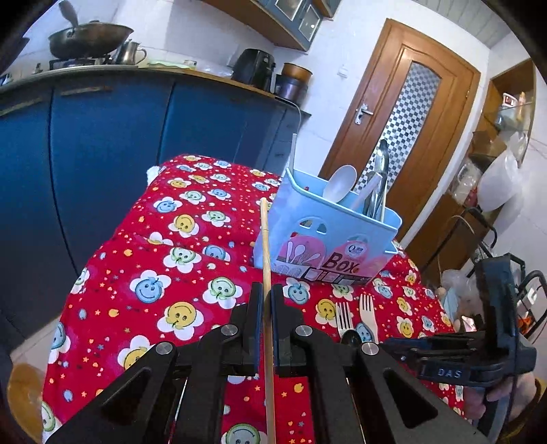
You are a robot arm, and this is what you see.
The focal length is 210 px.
Input: So how far away from us is pixel (x=184, y=79) in this picture?
Output: 494mm
Input: So how far away from us is pixel (x=372, y=259) in this picture?
Output: 255mm
Input: So how far away from us is pixel (x=432, y=142) in this picture?
Output: 1090mm
Input: So how far away from us is pixel (x=414, y=181) in this picture?
Output: 1278mm
Input: So how far away from us is pixel (x=344, y=234) in this picture?
Output: 220mm
Input: So how far away from us is pixel (x=303, y=267) in this picture?
Output: 248mm
Input: How much distance separates the camera from pixel (x=331, y=78)?
Output: 1250mm
Input: I need the actual distance from pixel (x=432, y=142) to pixel (x=344, y=234), not the on-screen one.
Output: 1569mm
